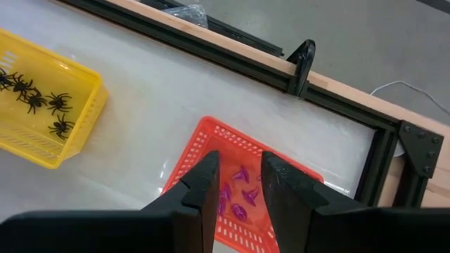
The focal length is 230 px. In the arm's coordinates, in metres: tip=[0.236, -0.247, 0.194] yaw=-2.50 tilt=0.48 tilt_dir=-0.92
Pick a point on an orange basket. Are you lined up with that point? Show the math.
Orange basket: at (244, 231)
Where the gripper would land: (232, 157)
Offset right in the picture ≈ 0.014 m
Offset up in the picture ≈ -0.092 m
Picture right, in the arm's axes = (cos(yaw), sin(yaw)) = (cos(-2.50), sin(-2.50)) = (-0.801, -0.598)
Picture up, in the arm's axes = (-sin(yaw), cos(yaw)) = (0.598, -0.801)
Move = offset right × picture right + offset up × picture up = 0.014 × (-0.801, -0.598) + (-0.092) × (0.598, -0.801) = (-0.066, 0.065) m
New position = tip + move = (0.236, -0.247) + (-0.066, 0.065) = (0.170, -0.182) m
Distance to move = √((-0.066)² + 0.065²) = 0.093 m
Lined up (within 0.02 m)? 0.093 ≥ 0.02, so no
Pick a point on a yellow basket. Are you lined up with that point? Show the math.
Yellow basket: at (60, 76)
Where the gripper would land: (232, 157)
Offset right in the picture ≈ -0.225 m
Offset up in the picture ≈ 0.105 m
Picture right, in the arm's axes = (cos(yaw), sin(yaw)) = (cos(-2.50), sin(-2.50)) = (-0.801, -0.598)
Picture up, in the arm's axes = (-sin(yaw), cos(yaw)) = (0.598, -0.801)
Move = offset right × picture right + offset up × picture up = -0.225 × (-0.801, -0.598) + 0.105 × (0.598, -0.801) = (0.243, 0.050) m
New position = tip + move = (0.236, -0.247) + (0.243, 0.050) = (0.479, -0.197) m
Distance to move = √(0.243² + 0.050²) = 0.248 m
Lined up (within 0.02 m)? 0.248 ≥ 0.02, so no
